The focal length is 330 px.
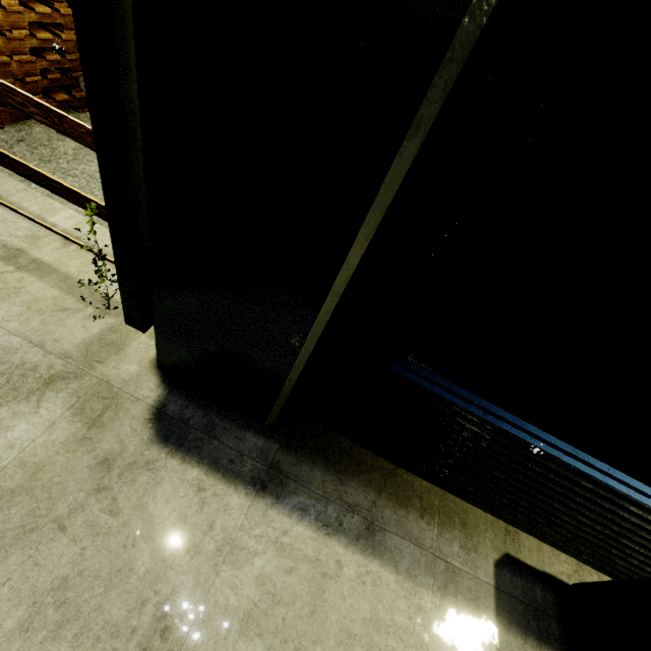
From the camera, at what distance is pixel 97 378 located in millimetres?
2227

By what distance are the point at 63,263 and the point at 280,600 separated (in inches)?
116

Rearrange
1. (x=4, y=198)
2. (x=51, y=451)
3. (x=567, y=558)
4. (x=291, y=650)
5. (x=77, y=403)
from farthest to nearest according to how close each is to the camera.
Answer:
(x=4, y=198)
(x=567, y=558)
(x=77, y=403)
(x=51, y=451)
(x=291, y=650)

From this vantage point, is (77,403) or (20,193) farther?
(20,193)

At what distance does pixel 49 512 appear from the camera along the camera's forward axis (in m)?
1.73

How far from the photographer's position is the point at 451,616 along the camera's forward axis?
2.04 meters

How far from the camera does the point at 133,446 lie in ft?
6.72

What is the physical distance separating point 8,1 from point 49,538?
196 inches

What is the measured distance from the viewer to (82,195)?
246 cm

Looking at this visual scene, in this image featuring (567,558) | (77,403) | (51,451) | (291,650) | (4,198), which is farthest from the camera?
(4,198)

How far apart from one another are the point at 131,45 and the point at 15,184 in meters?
2.78

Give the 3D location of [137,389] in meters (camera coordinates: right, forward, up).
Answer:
(-1.31, 2.27, -0.44)

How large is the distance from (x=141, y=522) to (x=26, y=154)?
4.16m

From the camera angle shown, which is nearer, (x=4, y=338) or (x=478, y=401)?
(x=478, y=401)

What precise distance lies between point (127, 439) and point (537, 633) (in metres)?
2.96

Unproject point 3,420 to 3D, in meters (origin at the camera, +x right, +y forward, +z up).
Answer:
(-1.89, 1.91, -0.56)

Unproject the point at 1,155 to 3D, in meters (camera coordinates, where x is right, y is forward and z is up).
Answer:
(-2.46, 2.48, 1.30)

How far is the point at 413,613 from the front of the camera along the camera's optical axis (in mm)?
1985

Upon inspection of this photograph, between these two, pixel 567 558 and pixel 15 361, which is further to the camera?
pixel 567 558

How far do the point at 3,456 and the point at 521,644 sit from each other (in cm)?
332

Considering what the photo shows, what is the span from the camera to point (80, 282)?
2.48 metres

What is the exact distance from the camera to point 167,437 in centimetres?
214

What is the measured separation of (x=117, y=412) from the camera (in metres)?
2.14
